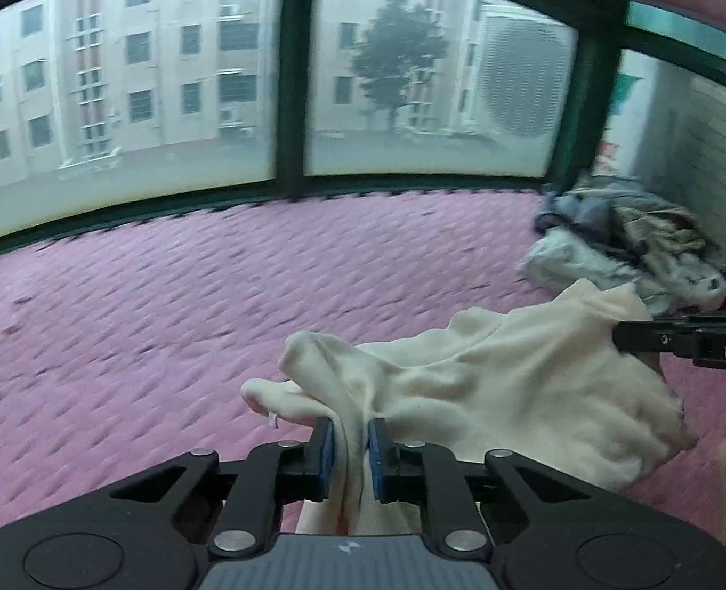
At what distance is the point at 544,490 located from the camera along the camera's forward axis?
7.5cm

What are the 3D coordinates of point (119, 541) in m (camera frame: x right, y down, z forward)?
(-0.041, 0.041, 0.048)

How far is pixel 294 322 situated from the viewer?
36.6 cm

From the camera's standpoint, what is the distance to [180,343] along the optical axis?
0.327 metres

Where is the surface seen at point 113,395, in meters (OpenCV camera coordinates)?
(-0.204, 0.078, 0.270)

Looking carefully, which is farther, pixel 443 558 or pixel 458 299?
pixel 458 299

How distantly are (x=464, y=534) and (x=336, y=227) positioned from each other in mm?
494

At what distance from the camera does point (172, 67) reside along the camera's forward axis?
45.8 cm

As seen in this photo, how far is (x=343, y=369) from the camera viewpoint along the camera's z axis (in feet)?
0.560

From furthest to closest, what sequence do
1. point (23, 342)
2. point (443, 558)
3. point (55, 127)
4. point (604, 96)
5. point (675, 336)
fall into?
point (604, 96) > point (55, 127) > point (23, 342) > point (675, 336) > point (443, 558)

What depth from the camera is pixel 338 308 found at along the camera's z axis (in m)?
0.388

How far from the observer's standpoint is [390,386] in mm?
172

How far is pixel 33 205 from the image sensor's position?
46.3 centimetres

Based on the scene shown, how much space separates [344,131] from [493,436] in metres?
0.576

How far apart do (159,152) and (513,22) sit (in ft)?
2.208

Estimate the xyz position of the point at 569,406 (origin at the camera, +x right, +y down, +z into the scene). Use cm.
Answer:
(10.4, 5.4, 17.5)

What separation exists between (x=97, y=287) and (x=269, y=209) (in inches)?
10.71

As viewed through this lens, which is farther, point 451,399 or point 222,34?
point 222,34

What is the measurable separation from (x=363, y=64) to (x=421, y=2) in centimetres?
15.6

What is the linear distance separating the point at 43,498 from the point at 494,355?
1.024 feet

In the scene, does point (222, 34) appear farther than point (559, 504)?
Yes

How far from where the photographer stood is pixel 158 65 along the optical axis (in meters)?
0.447

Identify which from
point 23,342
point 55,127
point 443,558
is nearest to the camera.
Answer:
point 443,558
